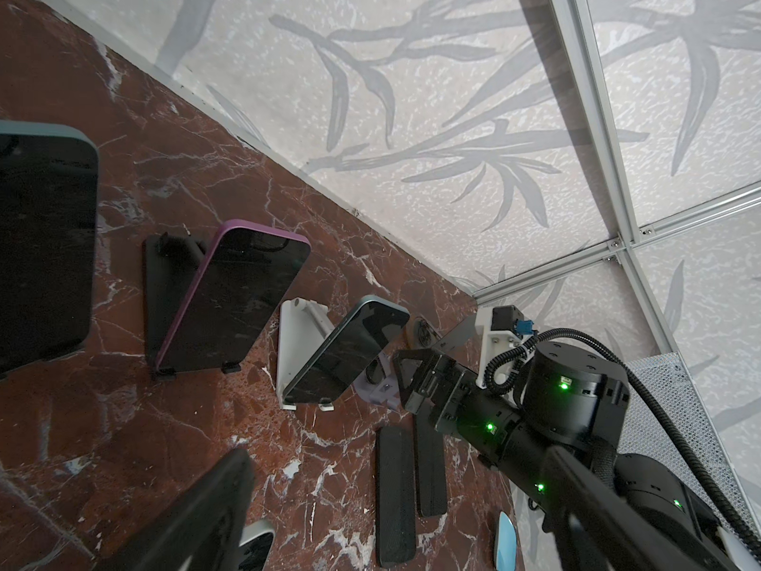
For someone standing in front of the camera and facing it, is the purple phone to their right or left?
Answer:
right
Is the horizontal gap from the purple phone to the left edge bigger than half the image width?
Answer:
no
